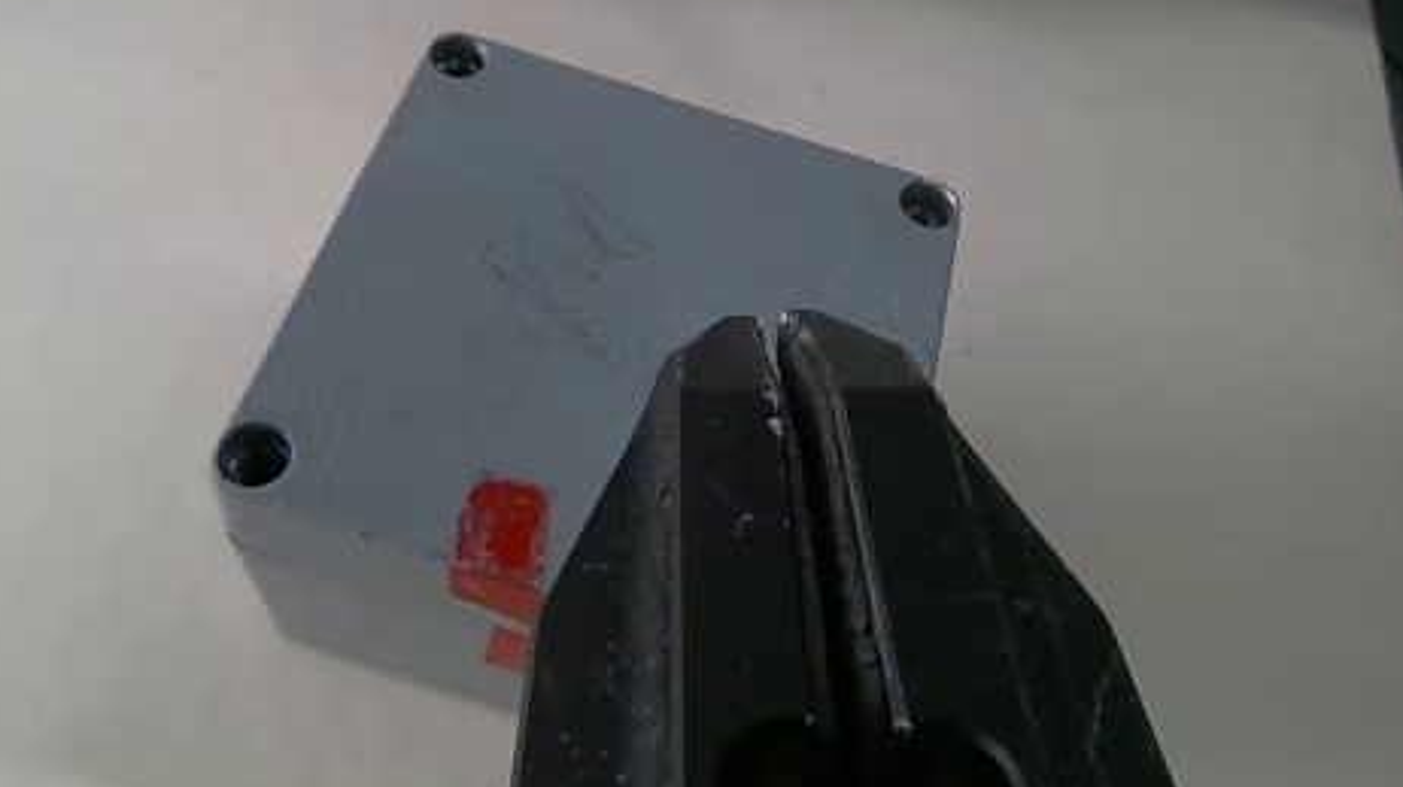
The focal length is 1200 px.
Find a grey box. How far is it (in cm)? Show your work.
Pixel: (551, 220)
Edges: (482, 696), (673, 103)
Apparent size = sqrt((673 - 482)**2 + (696 - 103)**2) = 623 px
Physical size ~ 8.5 cm
Distance from the camera = focal length * physical size / apparent size = 1200 * 8.5 / 623 = 16.4 cm
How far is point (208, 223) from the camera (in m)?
0.207
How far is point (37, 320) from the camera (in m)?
0.191
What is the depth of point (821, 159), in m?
0.164
